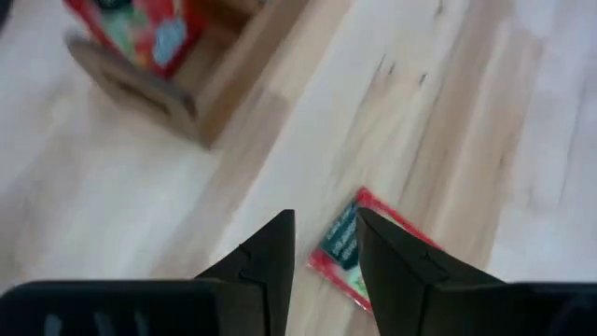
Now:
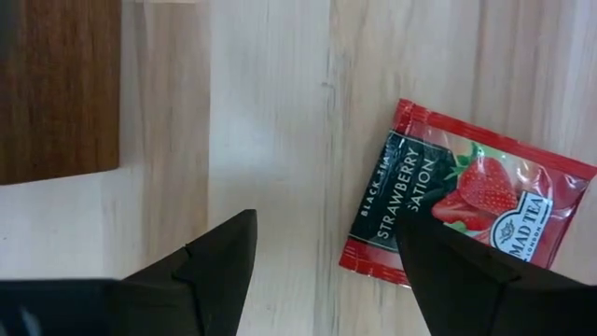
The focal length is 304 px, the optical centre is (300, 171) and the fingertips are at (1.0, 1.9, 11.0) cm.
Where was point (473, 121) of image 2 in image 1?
[395, 208]
